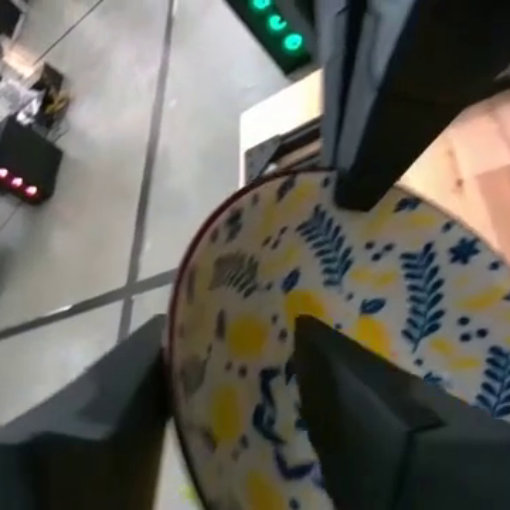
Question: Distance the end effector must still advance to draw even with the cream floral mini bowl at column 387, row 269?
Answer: About 3.0 centimetres, forward only.

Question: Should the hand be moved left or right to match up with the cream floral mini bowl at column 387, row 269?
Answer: I'm going with right.

